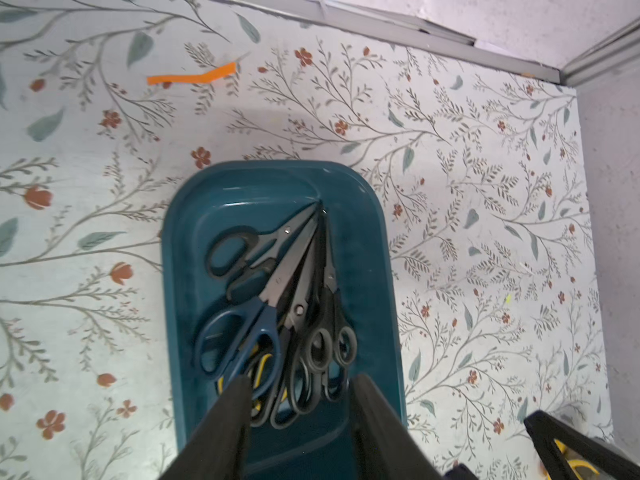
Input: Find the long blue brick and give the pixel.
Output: There isn't a long blue brick in this view.
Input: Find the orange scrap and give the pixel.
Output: 190,77
